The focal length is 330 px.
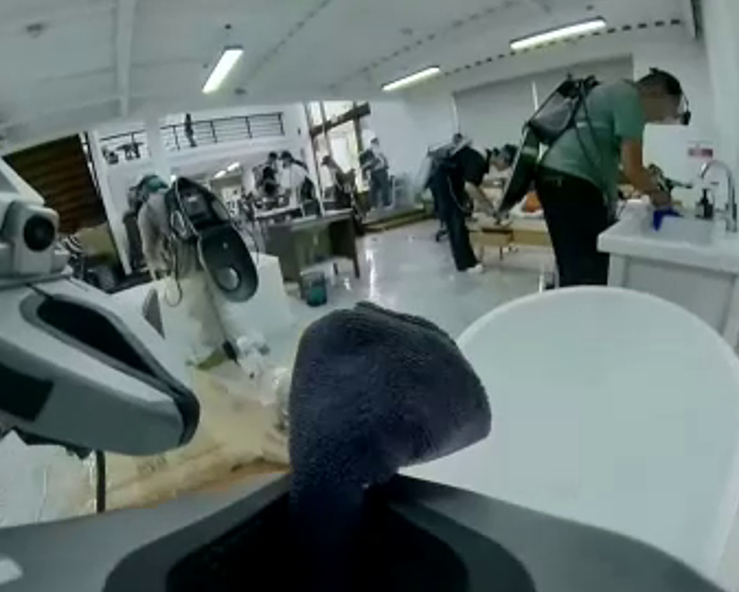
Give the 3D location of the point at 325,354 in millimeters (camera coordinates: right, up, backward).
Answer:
(-13, -17, -94)

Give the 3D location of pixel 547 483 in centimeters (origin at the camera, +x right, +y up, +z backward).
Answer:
(53.0, -54.0, -83.9)

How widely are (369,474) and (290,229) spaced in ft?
9.744

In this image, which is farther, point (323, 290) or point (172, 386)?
point (323, 290)

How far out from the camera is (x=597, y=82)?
42.42 inches

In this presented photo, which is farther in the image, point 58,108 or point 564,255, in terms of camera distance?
point 58,108

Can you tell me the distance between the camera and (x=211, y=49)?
8.933 feet

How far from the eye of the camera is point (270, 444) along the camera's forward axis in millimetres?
551

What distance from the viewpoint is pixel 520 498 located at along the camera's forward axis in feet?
2.836

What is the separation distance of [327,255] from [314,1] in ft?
7.982

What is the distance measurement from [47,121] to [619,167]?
4.890 metres

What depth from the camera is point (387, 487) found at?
8.6 cm

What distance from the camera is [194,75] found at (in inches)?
122.65

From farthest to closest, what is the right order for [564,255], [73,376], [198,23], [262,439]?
[198,23]
[564,255]
[262,439]
[73,376]

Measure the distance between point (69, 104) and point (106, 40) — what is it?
1077 mm

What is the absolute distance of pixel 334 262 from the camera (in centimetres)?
343.4

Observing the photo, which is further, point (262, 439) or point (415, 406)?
point (262, 439)

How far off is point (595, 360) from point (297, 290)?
2.679m

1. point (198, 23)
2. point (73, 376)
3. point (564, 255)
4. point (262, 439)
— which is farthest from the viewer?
point (198, 23)

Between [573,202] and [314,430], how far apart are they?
1.515 m

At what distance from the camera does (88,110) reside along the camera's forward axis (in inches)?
105.75

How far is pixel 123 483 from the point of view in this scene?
0.407 metres

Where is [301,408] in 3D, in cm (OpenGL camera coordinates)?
(-1.9, -3.2, -8.9)
